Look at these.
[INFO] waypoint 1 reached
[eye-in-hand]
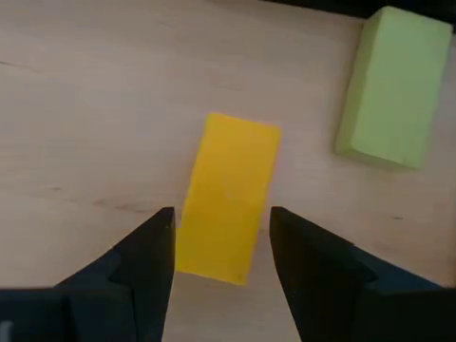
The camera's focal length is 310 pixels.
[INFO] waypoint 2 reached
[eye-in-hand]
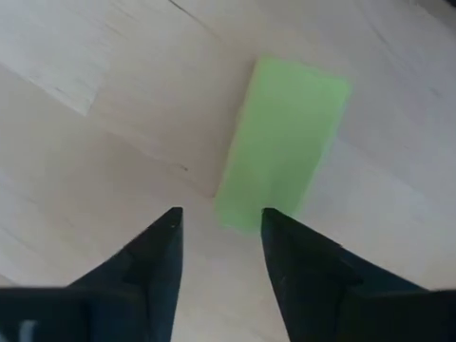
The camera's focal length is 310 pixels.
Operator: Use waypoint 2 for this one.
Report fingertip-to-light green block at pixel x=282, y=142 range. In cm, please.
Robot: approx. 4 cm
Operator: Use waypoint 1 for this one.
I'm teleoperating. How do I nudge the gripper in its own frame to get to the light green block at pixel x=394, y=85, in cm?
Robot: right by 7 cm, up by 4 cm, forward by 4 cm
